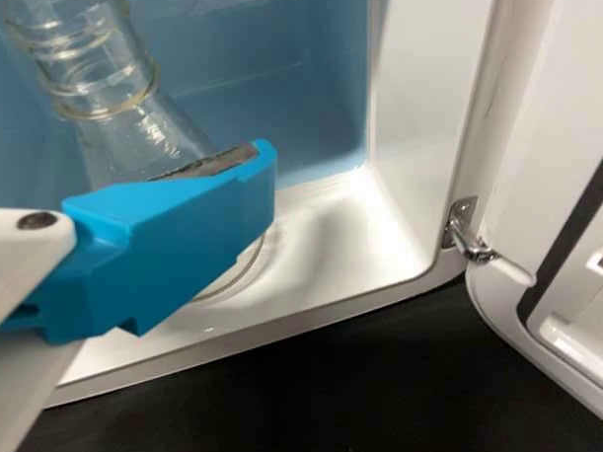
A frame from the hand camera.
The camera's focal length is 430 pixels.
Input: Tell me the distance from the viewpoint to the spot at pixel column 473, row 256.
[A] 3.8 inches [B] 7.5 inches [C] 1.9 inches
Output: [B]
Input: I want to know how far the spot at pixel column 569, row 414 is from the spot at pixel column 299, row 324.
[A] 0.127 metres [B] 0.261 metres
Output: [A]
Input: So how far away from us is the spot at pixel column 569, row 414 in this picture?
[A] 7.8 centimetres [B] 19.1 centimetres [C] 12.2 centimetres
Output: [B]
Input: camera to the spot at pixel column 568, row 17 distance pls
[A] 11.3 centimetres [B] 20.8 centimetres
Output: [A]
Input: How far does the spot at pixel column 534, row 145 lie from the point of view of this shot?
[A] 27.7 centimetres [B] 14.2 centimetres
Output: [B]
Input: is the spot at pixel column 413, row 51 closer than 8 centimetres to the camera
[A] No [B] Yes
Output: [A]
